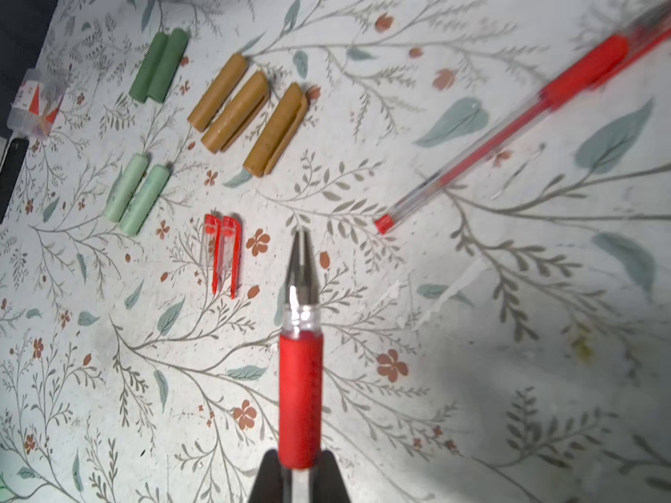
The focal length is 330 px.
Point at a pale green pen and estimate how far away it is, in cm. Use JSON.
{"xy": [141, 204], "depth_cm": 25.3}
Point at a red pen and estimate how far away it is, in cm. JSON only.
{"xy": [665, 19], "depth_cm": 12.7}
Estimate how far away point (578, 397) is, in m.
0.119
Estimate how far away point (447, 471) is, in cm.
13.4
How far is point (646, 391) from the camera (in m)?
0.111
